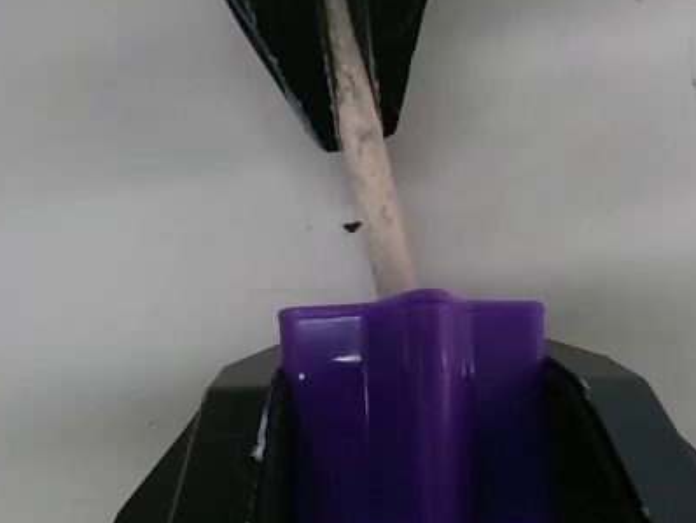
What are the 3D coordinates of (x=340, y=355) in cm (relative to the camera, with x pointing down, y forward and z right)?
(1.1, 8.0, -0.1)

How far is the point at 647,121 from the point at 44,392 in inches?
3.97

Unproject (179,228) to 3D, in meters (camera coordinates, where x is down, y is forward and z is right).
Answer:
(-0.005, 0.104, -0.026)

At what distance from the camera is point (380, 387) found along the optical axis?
77 mm

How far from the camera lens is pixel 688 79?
11.1 cm

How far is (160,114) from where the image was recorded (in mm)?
108

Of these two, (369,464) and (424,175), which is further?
(424,175)

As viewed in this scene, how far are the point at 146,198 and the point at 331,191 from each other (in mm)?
28

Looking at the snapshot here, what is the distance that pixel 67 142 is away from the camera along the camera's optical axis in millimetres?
107

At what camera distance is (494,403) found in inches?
3.08

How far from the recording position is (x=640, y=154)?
107mm

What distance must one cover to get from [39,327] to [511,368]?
0.069 meters

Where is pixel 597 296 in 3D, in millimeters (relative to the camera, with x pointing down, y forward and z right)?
(5, 101, 37)

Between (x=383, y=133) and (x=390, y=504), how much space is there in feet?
0.165

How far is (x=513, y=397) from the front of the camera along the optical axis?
0.079 metres

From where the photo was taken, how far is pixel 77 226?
0.105 metres

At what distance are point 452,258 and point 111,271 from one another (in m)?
0.051

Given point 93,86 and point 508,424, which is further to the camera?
point 93,86

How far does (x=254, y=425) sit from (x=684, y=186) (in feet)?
0.252

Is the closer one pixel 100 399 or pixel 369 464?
pixel 369 464

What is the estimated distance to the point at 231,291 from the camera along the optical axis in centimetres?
10.2
